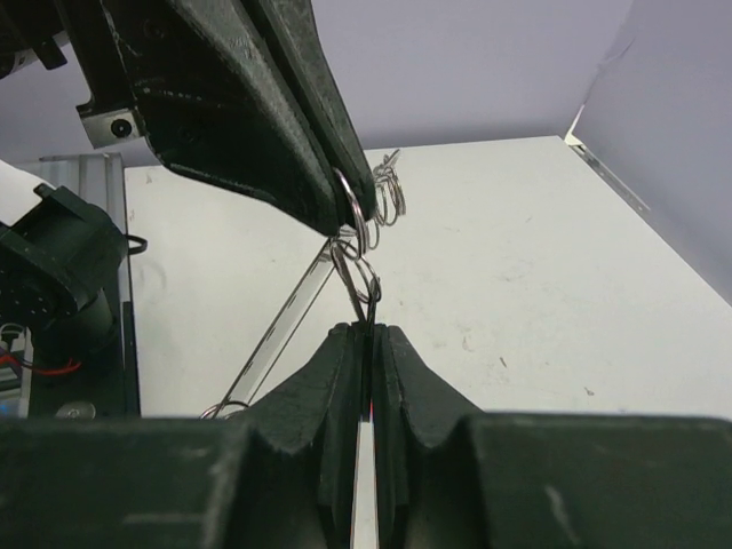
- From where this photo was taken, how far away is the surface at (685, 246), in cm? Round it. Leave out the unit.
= 72
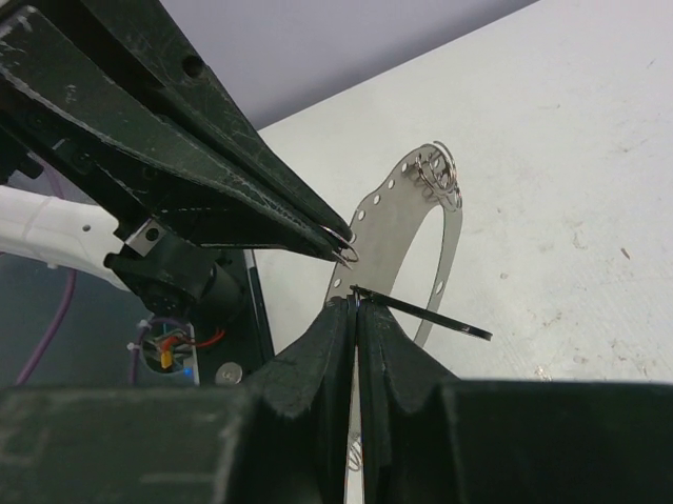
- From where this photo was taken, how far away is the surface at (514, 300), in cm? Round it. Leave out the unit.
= 41
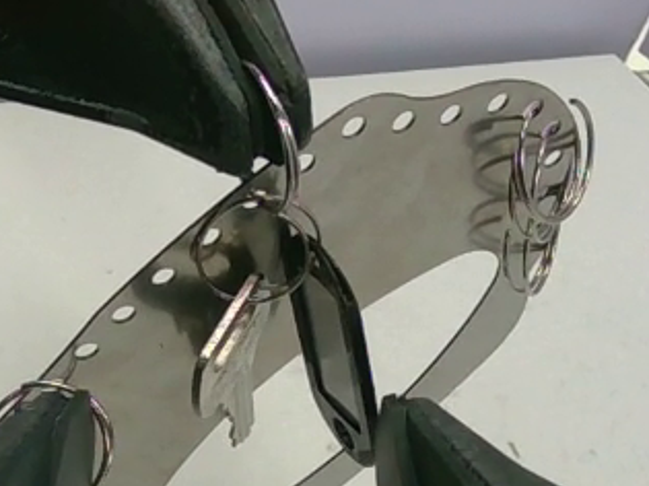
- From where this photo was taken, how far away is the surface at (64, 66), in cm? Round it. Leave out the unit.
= 15
